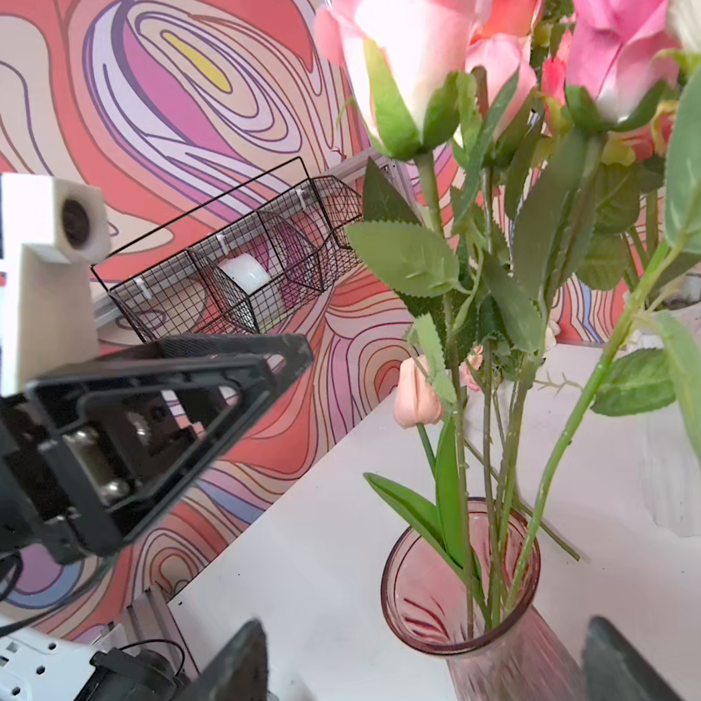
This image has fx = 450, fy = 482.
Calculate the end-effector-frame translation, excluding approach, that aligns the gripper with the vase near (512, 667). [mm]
Right: 60 millimetres, down: 176 millimetres.
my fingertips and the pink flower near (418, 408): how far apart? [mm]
About 192 millimetres.
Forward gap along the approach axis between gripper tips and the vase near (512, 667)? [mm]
About 108 millimetres.
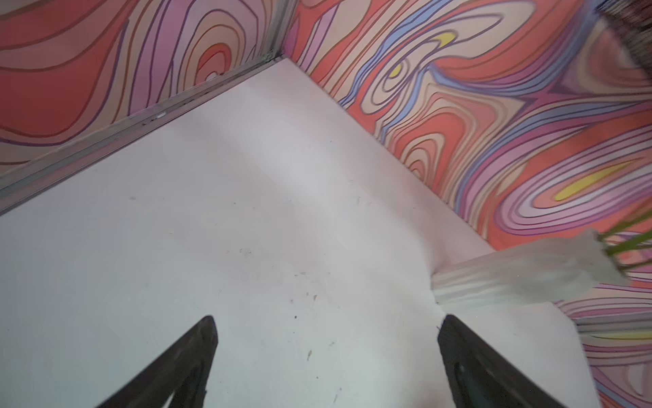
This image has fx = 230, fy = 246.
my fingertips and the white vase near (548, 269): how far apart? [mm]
About 368 millimetres.
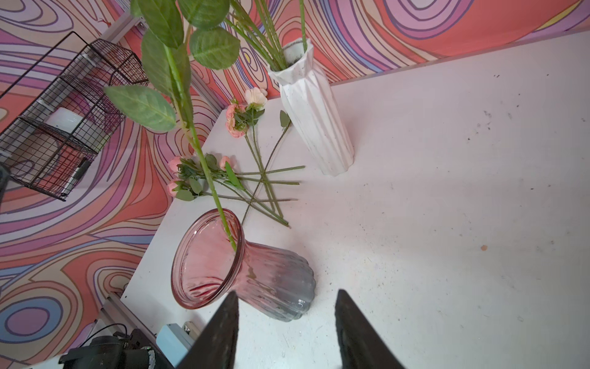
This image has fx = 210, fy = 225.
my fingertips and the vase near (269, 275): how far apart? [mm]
About 178 millimetres.
